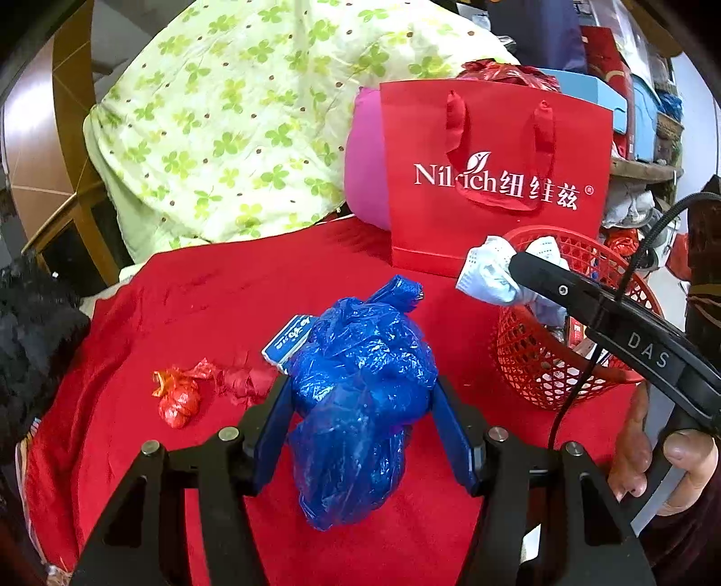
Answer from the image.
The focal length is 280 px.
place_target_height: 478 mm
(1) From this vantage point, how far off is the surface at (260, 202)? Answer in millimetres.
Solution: 822 mm.
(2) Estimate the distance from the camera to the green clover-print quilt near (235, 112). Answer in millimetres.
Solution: 722 mm.
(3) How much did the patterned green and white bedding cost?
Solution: Can't tell from the photo
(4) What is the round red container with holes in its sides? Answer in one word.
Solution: Basket
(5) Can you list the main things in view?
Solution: Bags, a basket, bedding, wrapped items and a gripper
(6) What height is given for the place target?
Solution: The place target height is 478 mm.
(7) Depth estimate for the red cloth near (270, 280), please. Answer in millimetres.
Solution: 559 mm.
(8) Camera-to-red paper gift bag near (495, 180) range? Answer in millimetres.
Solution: 333 mm.
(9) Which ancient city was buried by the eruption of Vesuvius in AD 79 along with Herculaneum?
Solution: Pompeii
